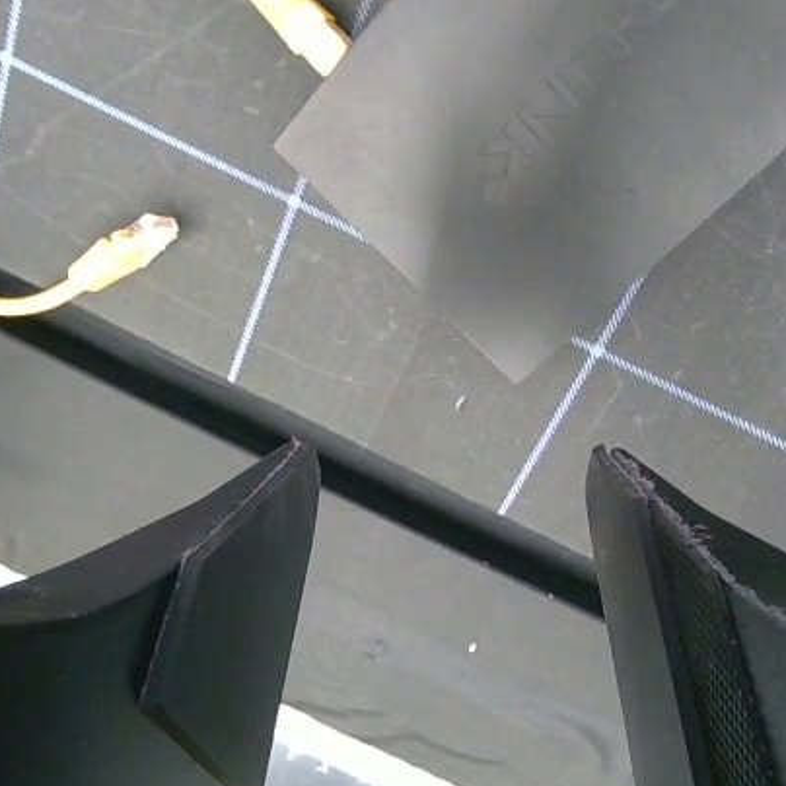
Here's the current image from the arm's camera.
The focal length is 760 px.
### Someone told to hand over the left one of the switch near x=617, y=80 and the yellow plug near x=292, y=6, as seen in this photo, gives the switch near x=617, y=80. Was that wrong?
yes

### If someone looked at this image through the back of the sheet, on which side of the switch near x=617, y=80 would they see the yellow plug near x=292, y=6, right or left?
right

